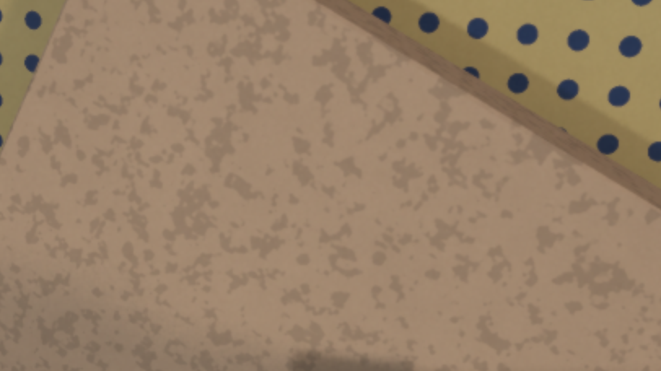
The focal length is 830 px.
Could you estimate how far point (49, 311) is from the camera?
0.183 m

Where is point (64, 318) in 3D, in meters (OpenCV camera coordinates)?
(-0.060, 0.030, 0.183)

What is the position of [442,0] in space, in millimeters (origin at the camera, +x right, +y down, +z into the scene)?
(24, -40, 183)

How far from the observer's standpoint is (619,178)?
164 mm

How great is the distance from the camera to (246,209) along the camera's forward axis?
16.9cm

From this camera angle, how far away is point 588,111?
0.184m

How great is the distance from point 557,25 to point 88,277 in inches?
4.50

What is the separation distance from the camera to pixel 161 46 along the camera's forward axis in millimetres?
163

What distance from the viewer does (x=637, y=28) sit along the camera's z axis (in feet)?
0.586

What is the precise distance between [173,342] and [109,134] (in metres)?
0.047

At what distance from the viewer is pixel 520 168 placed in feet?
0.517

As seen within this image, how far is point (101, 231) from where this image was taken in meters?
0.176
